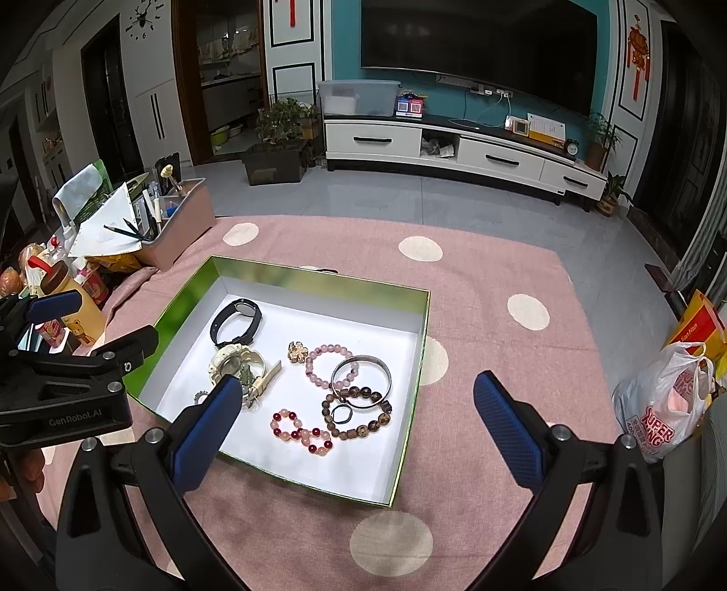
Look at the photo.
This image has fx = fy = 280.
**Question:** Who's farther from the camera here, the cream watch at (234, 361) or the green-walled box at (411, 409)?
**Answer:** The cream watch lies farther out.

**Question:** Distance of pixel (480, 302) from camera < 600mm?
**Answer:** yes

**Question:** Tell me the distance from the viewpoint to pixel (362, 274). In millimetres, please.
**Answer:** The depth is 408mm.

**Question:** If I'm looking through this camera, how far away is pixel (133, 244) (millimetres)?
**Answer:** Roughly 367mm from the viewpoint.

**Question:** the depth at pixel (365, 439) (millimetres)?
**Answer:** Estimated at 243mm.

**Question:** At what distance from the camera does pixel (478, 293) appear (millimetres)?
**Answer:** Roughly 379mm.

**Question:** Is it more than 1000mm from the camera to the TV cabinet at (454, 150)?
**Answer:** yes

